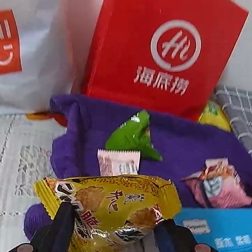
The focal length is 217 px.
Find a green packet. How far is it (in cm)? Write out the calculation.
Location: (132, 135)
Edges: (133, 151), (142, 110)
Apparent size = sqrt((142 - 133)**2 + (151 - 110)**2) = 42 px
Real size ~ 5.4 cm
Depth = focal length * real size / apparent size = 217 * 5.4 / 42 = 27.9 cm
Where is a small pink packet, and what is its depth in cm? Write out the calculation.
Location: (118, 162)
Edges: (98, 162), (139, 162)
Apparent size = 139 - 98 = 41 px
Real size ~ 5.2 cm
Depth = focal length * real size / apparent size = 217 * 5.2 / 41 = 27.5 cm
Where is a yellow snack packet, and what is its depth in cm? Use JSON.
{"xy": [112, 208], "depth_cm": 10.6}
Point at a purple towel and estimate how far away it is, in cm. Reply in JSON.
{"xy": [187, 140], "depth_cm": 38.2}
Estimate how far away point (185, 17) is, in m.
0.261
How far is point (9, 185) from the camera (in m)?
0.213
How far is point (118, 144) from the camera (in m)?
0.285
